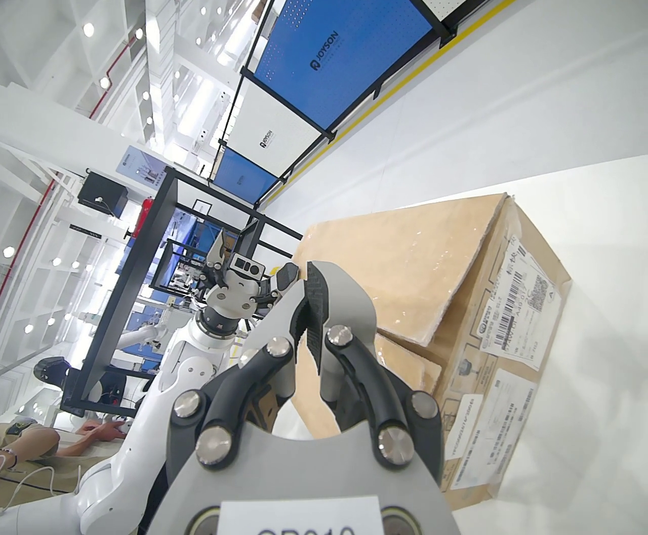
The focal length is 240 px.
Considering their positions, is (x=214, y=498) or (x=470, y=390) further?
(x=470, y=390)

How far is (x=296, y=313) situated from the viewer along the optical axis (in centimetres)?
10.0

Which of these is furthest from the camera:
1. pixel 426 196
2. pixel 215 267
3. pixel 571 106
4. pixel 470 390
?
pixel 426 196

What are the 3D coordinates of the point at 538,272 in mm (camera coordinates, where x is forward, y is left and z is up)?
(192, -181, -4)

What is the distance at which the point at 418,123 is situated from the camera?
1.56 m

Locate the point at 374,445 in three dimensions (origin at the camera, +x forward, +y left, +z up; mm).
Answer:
(60, -14, -44)

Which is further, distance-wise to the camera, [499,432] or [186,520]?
[499,432]

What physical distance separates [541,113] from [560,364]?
1223 millimetres

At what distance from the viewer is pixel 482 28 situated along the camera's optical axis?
1361 mm

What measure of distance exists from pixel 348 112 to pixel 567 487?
113.04 inches

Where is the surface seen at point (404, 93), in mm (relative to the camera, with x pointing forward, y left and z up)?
(1845, -690, 1362)

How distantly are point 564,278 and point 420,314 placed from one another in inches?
6.85

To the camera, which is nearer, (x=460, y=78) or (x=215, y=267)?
(x=215, y=267)

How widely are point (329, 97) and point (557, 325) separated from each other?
2.71 metres

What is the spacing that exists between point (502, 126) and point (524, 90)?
0.19m

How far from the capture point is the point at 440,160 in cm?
130.2

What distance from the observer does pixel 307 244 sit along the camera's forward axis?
400mm

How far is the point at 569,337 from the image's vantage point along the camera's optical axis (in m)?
0.22

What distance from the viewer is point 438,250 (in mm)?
183

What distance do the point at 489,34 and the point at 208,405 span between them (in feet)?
7.08

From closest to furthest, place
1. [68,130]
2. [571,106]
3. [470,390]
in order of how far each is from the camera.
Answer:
[470,390] → [571,106] → [68,130]

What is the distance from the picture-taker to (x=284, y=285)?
374mm

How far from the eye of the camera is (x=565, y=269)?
220 millimetres
